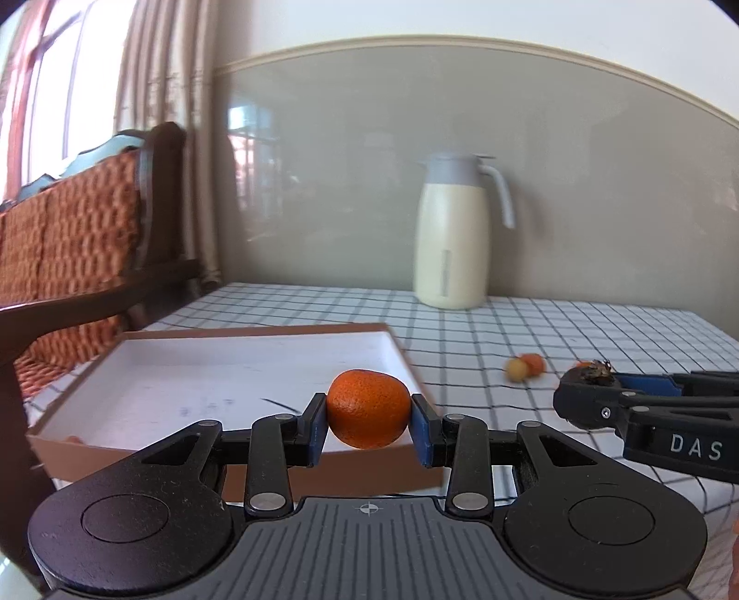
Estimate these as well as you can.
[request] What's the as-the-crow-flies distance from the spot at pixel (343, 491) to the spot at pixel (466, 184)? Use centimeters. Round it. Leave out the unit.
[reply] 50
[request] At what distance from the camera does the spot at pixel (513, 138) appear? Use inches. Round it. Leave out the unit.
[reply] 24
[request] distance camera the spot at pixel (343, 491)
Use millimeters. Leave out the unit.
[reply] 211
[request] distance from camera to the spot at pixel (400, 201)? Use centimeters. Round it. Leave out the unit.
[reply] 69
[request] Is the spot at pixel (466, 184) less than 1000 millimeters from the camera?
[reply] Yes
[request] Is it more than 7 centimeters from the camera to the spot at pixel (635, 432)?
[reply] Yes
